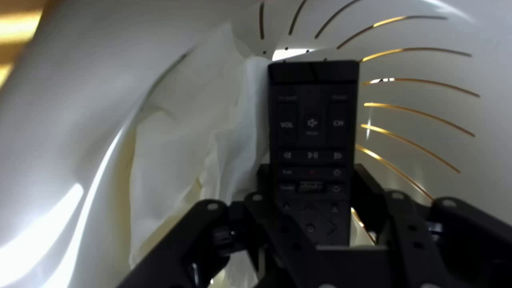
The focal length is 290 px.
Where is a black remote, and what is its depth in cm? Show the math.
Location: (313, 86)
Opposite edges: (270, 153), (353, 153)
Size in the image = 353 - 270 = 83 px
True size ≈ 4.0 cm
Depth = focal length * true size / size in the image = 290 * 4.0 / 83 = 14.0 cm
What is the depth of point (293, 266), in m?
0.079
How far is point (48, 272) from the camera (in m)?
0.284
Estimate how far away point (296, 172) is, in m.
0.145
